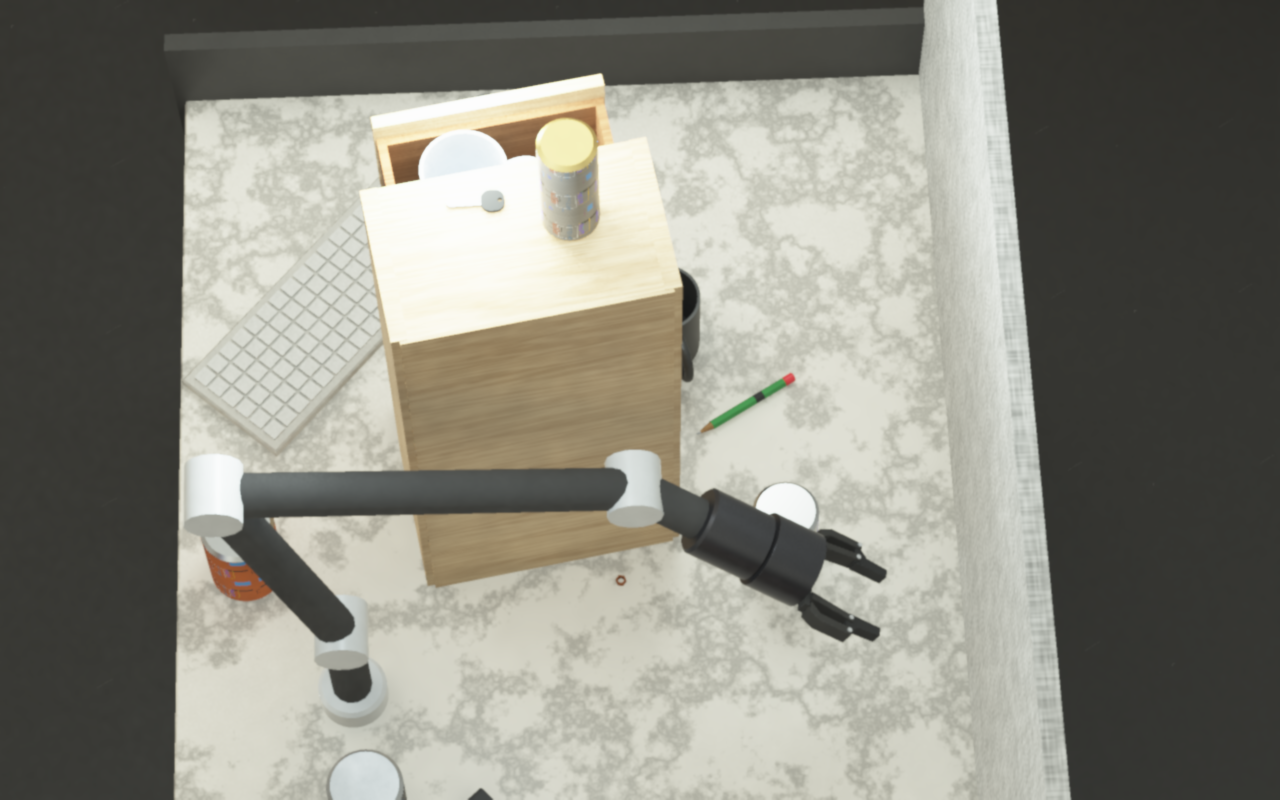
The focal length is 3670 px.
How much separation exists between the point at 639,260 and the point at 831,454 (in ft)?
1.945

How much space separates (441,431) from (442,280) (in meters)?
0.201

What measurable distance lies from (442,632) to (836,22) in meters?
0.769

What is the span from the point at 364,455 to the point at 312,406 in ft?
0.244

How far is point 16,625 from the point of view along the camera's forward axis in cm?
443.7

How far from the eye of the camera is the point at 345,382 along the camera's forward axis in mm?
3792

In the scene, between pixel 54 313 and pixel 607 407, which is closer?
pixel 607 407

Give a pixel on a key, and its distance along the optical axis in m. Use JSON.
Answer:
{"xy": [485, 201], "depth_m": 3.253}

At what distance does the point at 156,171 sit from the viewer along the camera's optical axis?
4.704 metres

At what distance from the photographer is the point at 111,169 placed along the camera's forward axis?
15.438 feet

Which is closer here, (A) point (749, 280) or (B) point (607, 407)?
(B) point (607, 407)

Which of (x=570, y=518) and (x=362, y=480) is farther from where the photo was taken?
(x=570, y=518)

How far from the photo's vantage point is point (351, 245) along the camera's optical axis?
12.621ft

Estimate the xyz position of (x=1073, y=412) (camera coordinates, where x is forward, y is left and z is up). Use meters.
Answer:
(4.551, -0.538, -0.015)

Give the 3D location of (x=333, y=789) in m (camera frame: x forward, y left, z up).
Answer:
(3.493, 0.292, -0.371)

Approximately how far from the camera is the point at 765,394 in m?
3.779

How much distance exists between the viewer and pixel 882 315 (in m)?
3.828

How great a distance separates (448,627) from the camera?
368.1 cm
